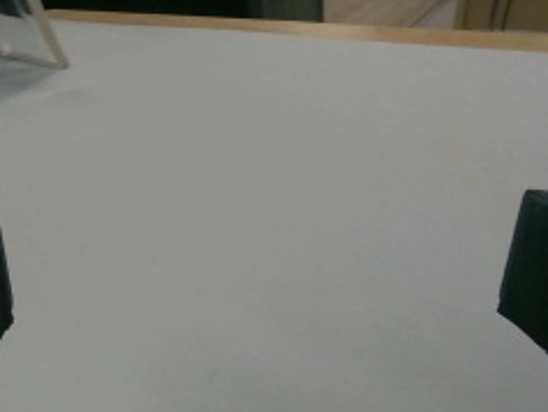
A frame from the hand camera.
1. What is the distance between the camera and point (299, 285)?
Approx. 20.5 centimeters
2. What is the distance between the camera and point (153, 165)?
Approx. 29.3 centimeters
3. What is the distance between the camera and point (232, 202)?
Approx. 25.6 centimeters
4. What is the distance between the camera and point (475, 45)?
Approx. 41.0 centimeters
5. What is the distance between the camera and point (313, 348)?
Approx. 17.8 centimeters
